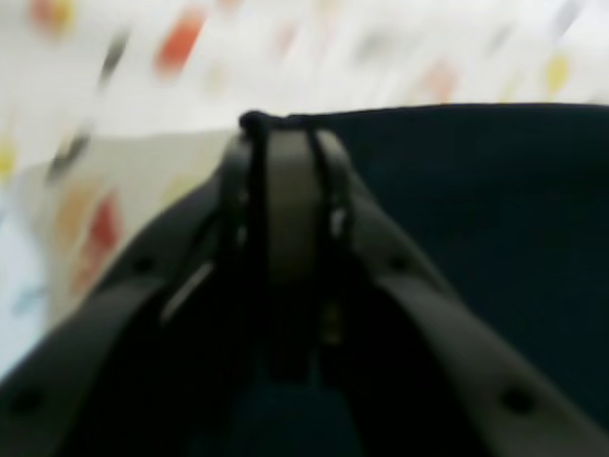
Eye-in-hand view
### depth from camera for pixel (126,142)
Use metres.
I'd say 0.169 m.

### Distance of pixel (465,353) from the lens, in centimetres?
Maybe 7.3 cm.

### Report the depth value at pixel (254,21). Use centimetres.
Its depth is about 17.8 cm.

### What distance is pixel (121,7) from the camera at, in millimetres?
Approximately 164 mm.

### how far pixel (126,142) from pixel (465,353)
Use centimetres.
They're about 12.6 cm apart.

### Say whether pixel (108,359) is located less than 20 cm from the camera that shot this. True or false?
True

